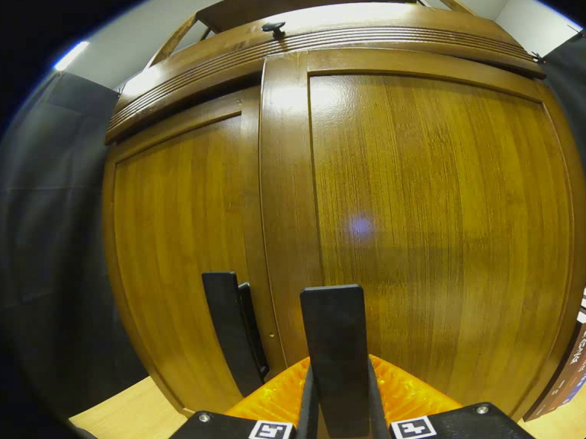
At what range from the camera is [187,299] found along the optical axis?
0.814ft

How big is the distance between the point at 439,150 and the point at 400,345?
7.59 inches

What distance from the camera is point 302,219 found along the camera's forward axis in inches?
6.90

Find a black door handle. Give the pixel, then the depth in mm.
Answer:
[337,357], 115 mm

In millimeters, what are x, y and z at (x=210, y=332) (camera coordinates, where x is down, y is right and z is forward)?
(142, -100, 242)

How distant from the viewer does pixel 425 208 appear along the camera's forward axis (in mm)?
167

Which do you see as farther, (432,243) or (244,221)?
(244,221)

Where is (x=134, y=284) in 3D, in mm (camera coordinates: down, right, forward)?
(94, -228, 279)

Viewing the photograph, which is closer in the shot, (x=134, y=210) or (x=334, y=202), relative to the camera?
(x=334, y=202)

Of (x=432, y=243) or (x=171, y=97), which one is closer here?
(x=432, y=243)

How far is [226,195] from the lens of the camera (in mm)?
225

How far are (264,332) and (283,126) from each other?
20.8 cm

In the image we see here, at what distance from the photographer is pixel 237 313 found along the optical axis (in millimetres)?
192

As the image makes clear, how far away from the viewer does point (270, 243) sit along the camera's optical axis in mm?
180

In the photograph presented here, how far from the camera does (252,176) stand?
0.688 ft

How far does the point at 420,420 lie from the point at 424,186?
17.3 centimetres

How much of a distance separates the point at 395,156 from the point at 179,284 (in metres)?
0.26

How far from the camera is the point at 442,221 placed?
163mm
